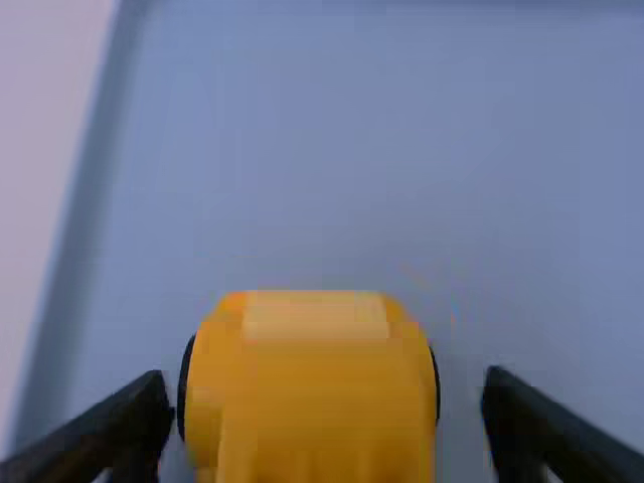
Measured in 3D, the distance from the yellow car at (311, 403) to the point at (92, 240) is 4 inches.
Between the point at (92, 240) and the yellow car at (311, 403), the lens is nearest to the yellow car at (311, 403).
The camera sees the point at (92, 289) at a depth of 5 inches.
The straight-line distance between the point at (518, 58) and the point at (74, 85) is 8 inches.
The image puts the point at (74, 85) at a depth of 6 inches.
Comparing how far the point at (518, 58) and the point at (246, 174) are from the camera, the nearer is the point at (246, 174).
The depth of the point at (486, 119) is 6 inches.
